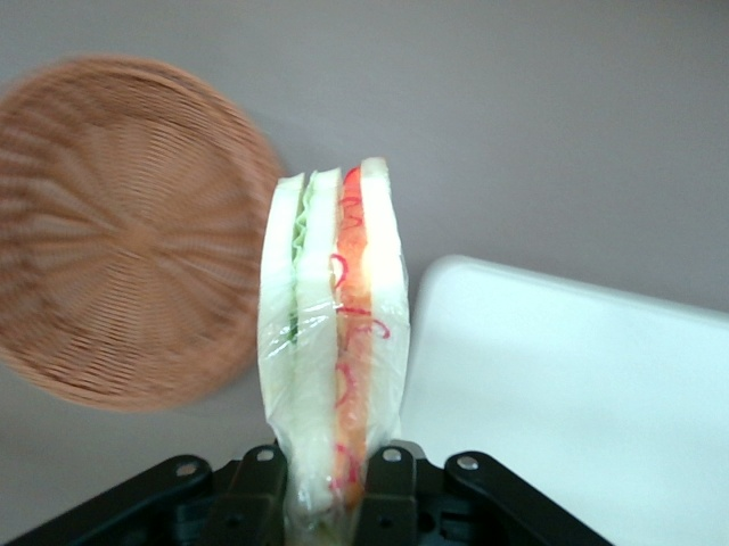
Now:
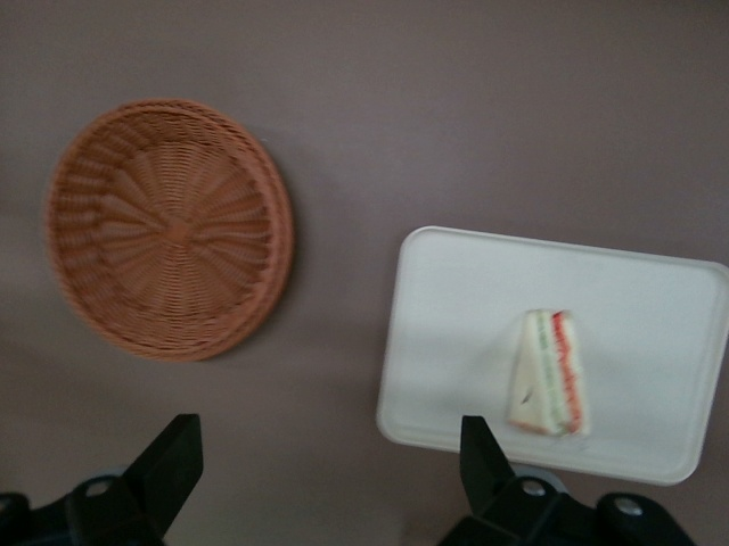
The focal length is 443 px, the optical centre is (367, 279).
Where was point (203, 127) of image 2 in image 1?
[184, 104]
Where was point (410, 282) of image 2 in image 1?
[432, 325]
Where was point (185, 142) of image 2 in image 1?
[158, 121]
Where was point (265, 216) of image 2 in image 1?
[258, 228]
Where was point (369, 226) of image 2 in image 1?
hidden
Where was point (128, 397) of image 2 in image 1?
[48, 447]
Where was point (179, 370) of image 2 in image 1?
[123, 415]
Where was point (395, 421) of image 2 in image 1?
hidden
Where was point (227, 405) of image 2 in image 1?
hidden
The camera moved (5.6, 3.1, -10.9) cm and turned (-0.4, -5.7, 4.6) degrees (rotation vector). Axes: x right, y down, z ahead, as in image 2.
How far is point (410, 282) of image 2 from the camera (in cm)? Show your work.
Same point in image 1: (432, 325)
Lens distortion: small
With the camera's turn undone = (432, 325) rotated by (0.4, 5.7, -4.6) degrees = (481, 316)
Shift in x = 481 - 410 = 71 px
Pixels from centre = 481 - 367 = 114 px
Depth = (focal length · move right - pixels from centre · move ahead) / shift = (443 · 5.6 - 114 · (-10.9)) / 71 = (2480.8 - (-1242.6)) / 71 = 3723.4 / 71 = 52.4 cm
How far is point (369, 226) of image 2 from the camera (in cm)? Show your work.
Same point in image 1: hidden, so can't triangulate
Depth by eye ≈ 52.3 cm
